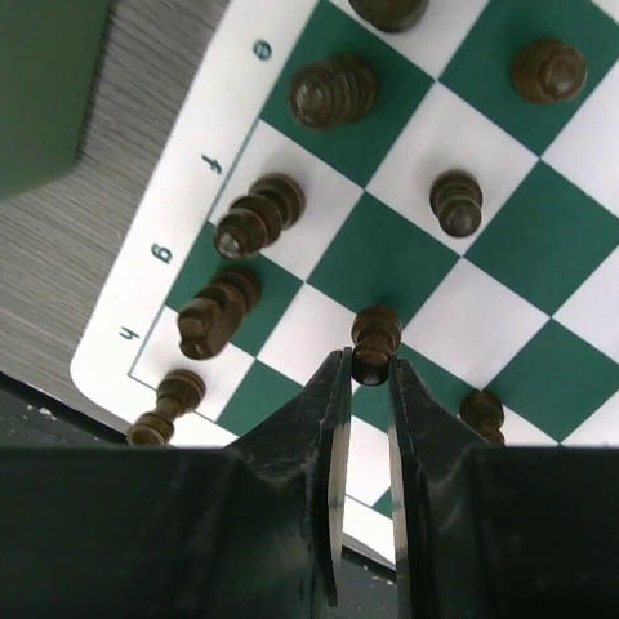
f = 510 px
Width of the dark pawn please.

0.6 inches

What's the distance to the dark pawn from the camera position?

5.8 inches

